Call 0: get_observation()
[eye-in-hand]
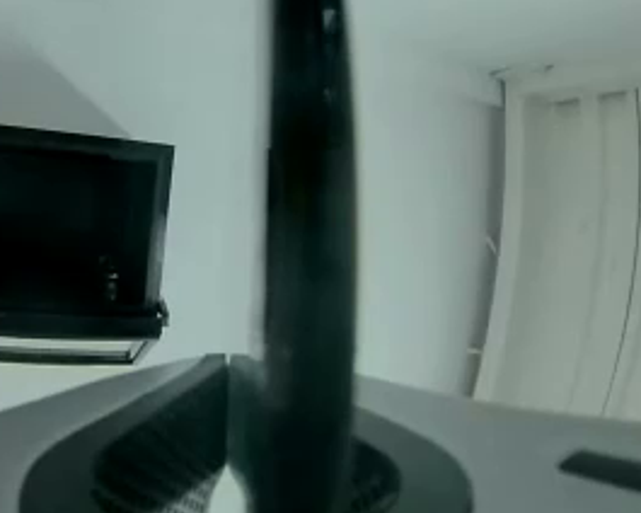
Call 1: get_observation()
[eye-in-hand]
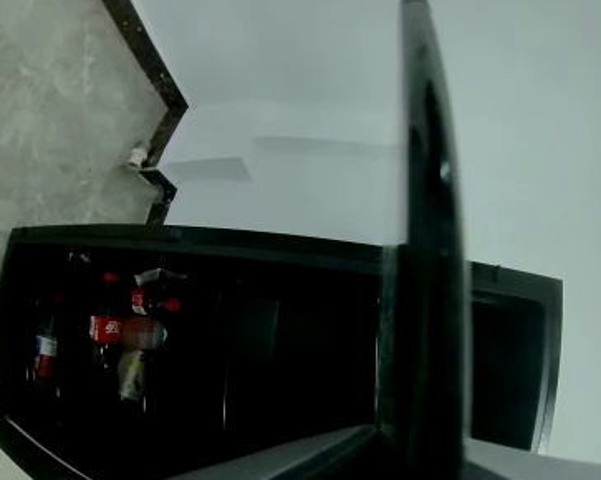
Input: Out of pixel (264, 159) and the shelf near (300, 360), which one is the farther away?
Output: pixel (264, 159)
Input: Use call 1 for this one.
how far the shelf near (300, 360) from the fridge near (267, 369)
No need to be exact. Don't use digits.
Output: seven centimetres
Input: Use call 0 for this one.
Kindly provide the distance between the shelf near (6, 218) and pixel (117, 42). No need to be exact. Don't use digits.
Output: sixty centimetres
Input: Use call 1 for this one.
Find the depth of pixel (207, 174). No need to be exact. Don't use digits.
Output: eighty-nine centimetres
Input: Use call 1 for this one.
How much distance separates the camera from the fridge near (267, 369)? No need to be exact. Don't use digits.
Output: forty-nine centimetres
